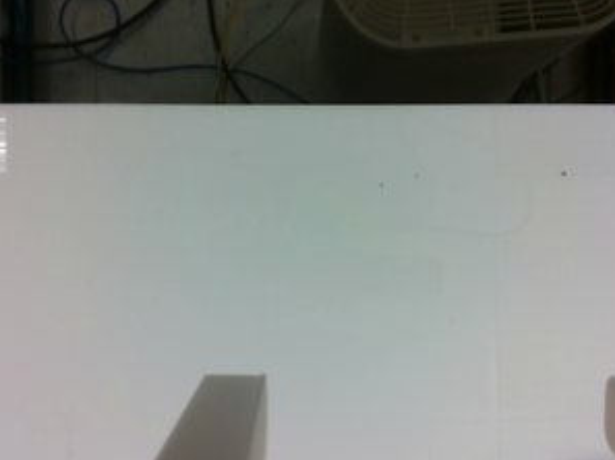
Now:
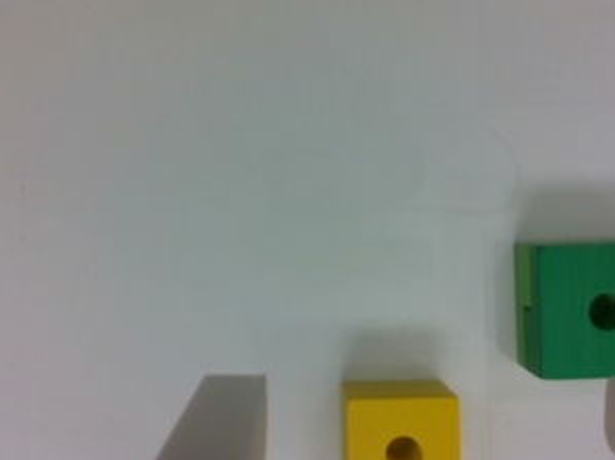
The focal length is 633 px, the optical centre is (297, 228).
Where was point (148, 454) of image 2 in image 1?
out of view
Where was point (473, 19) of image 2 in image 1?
[520, 314]
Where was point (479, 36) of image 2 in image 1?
[526, 331]
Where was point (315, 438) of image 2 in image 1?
out of view
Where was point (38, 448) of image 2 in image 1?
out of view
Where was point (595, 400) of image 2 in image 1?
out of view
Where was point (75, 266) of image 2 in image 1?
out of view
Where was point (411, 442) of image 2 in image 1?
out of view
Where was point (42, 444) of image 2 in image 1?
out of view
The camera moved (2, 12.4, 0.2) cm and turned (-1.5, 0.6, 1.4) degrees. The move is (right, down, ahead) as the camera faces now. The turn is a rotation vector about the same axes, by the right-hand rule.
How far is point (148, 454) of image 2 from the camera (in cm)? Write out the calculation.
Match in image 1: out of view, so can't triangulate
Depth by eye: about 29.4 cm
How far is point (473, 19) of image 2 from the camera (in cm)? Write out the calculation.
Match in image 1: (520, 314)
Lens distortion: small
Without the rotation = (520, 314) rotated by (1.5, -0.6, -1.4) degrees = (514, 292)
Parallax in y = 292 - 19 = 273 px
Pixels from centre = 292 - 228 = 64 px
Depth = (focal length * move down - pixels from centre * move ahead) / parallax = (633 * 12.4 - 64 * 0.2) / 273 = (7849.2 - 12.8) / 273 = 7836.4 / 273 = 28.7 cm
